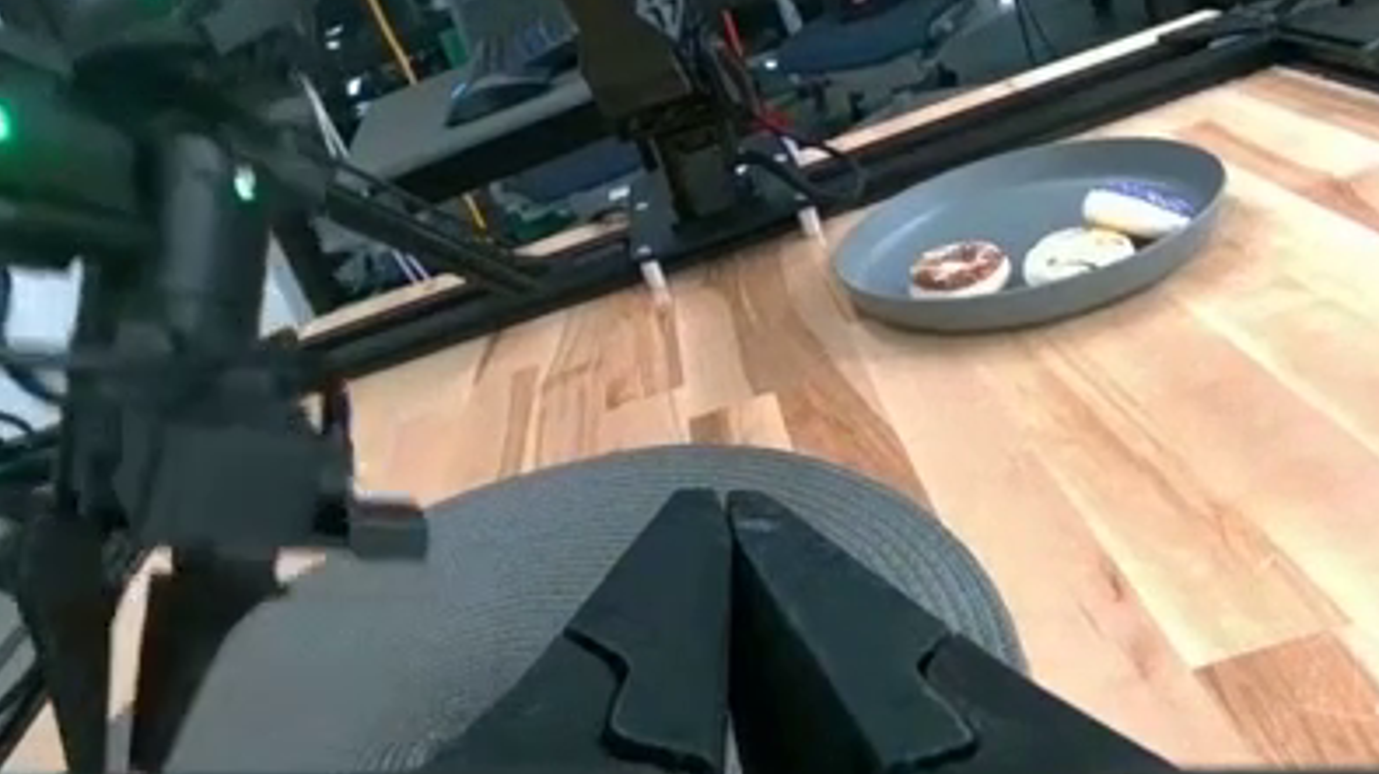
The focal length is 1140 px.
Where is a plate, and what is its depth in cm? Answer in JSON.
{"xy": [1013, 194], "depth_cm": 64.3}
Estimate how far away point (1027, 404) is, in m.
0.453
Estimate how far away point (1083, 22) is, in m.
3.206
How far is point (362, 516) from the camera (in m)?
0.380
